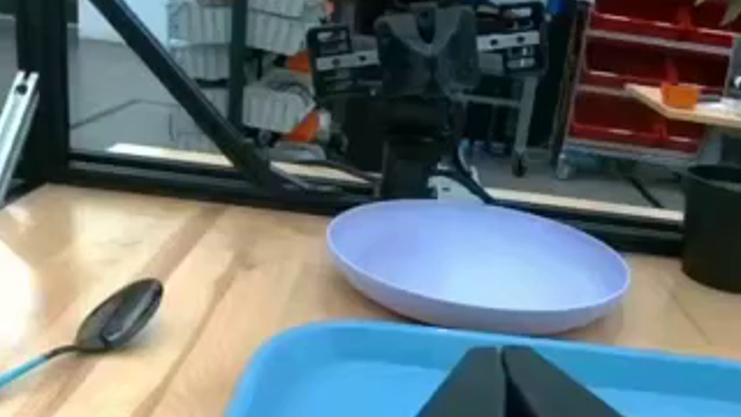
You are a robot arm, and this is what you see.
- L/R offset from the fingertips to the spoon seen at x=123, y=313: left by 18.9cm
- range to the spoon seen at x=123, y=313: 44.7cm
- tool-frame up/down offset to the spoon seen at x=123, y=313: down by 13.8cm
